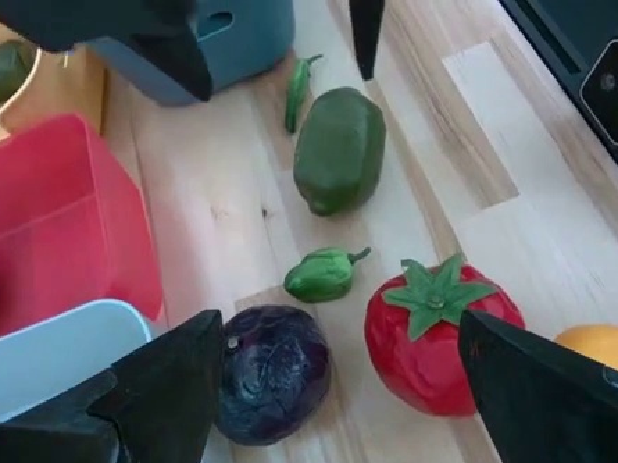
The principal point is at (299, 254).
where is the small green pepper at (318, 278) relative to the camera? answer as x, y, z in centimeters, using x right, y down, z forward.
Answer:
(1.0, 1.3, 24.3)
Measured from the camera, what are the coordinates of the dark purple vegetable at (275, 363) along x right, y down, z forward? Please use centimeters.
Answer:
(-1.1, 4.7, 19.3)
